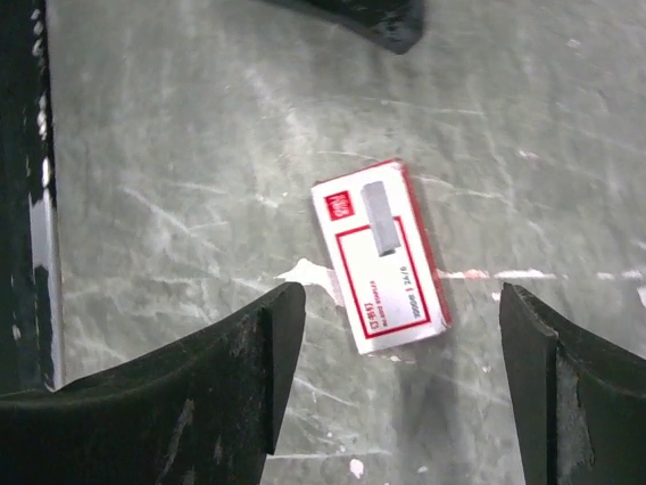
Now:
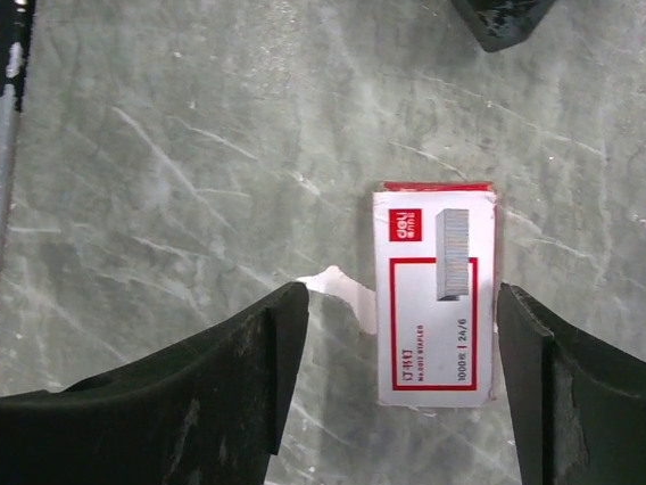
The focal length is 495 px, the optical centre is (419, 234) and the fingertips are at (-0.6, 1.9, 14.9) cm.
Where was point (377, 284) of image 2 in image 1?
[331, 257]
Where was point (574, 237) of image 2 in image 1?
[480, 183]
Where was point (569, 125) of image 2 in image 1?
[448, 99]
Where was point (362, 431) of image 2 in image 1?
[360, 390]
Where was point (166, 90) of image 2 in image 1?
[152, 162]
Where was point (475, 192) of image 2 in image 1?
[384, 166]
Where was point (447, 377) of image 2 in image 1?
[405, 317]
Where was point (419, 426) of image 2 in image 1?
[404, 374]
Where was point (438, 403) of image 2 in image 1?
[405, 340]
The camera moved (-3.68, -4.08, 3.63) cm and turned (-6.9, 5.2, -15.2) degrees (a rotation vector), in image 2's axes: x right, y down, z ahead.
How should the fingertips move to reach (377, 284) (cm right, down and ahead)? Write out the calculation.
Match in image 1: (331, 257)
Lens distortion: small
Corrected for the turn = (331, 257) rotated by (6.9, -5.2, 15.2) degrees = (289, 167)
Parallax in y = 167 - 284 = -117 px
Pixels from centre = 167 - 234 = -67 px
Depth = (focal length * move down - pixels from centre * move ahead) / parallax = (495 * (-4.08) - (-67) * 3.63) / (-117) = (-2019.6 - (-243.21)) / (-117) = -1776.39 / (-117) = 15.2 cm
Right of the camera = (x - centre x) * depth / focal length = (377 - 419) * 15.2 / 495 = -1.3 cm
Down from the camera = (y - centre y) * depth / focal length = (284 - 234) * 15.2 / 495 = 1.5 cm
Offset = (right, down, depth) - fingertips = (-1.3, 1.5, 15.2) - (-0.6, 1.9, 14.9) = (-0.7, -0.4, 0.3) cm
Between the fingers? yes
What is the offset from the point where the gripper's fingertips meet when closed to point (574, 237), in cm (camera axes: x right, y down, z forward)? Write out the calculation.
Match in image 1: (480, 183)
Lens distortion: small
Corrected for the turn = (480, 183) rotated by (6.9, -5.2, 15.2) degrees = (455, 135)
Parallax in x = 455 - 574 = -119 px
Pixels from centre = 455 - 419 = 36 px
Depth = (focal length * move right - pixels from centre * move ahead) / parallax = (495 * (-3.68) - 36 * 3.63) / (-119) = (-1821.6 - 130.68) / (-119) = -1952.28 / (-119) = 16.4 cm
Right of the camera = (x - centre x) * depth / focal length = (574 - 419) * 16.4 / 495 = 5.1 cm
Down from the camera = (y - centre y) * depth / focal length = (237 - 234) * 16.4 / 495 = 0.1 cm
Offset = (right, down, depth) - fingertips = (5.1, 0.1, 16.4) - (-0.6, 1.9, 14.9) = (5.7, -1.8, 1.5) cm
Between the fingers? no
